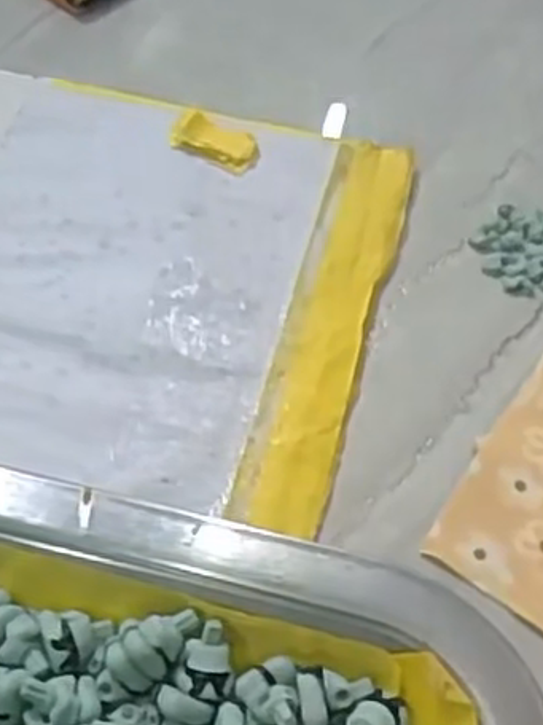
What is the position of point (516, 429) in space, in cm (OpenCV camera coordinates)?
(5.6, 1.6, 24.6)

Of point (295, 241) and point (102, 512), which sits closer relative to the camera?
point (102, 512)

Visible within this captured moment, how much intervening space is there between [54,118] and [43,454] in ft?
0.361

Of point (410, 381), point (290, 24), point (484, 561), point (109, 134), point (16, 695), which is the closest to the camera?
point (16, 695)

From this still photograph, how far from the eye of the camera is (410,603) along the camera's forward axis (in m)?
0.200

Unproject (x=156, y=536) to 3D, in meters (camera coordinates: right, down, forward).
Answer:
(-0.023, 0.034, 0.204)

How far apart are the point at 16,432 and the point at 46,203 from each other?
0.070m

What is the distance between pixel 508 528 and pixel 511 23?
179 mm

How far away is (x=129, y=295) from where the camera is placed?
25.5 cm

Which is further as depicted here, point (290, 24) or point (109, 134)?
point (290, 24)

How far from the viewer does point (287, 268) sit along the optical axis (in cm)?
26.6

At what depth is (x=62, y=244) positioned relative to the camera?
0.866 ft

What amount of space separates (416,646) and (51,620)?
0.229ft

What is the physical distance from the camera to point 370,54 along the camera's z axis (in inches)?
12.88

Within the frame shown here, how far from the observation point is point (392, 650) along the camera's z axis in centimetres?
19.6

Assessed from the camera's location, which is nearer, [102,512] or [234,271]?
[102,512]

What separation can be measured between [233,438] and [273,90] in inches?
4.95

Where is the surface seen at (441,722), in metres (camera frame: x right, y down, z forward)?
(0.031, 0.066, 0.192)

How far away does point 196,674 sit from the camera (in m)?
0.192

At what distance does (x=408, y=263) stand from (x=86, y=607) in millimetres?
126

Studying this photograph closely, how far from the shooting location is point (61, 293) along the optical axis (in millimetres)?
253

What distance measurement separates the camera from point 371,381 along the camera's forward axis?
0.827 ft

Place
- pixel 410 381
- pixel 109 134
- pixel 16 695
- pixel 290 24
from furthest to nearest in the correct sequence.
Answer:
pixel 290 24 → pixel 109 134 → pixel 410 381 → pixel 16 695
